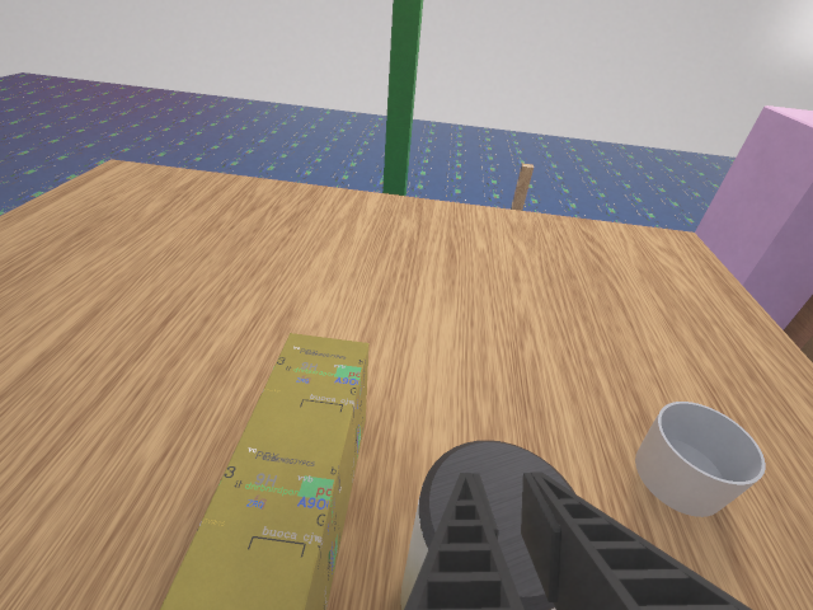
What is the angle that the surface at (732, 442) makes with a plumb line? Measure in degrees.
Around 3°.
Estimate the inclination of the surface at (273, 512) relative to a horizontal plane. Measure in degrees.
Around 0°.
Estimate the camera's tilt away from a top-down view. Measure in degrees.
Around 53°.
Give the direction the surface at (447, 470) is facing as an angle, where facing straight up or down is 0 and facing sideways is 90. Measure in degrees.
Around 1°.
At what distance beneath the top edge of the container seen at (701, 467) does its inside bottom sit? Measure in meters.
Around 0.040 m.
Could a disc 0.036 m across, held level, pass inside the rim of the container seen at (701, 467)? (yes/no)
Yes.
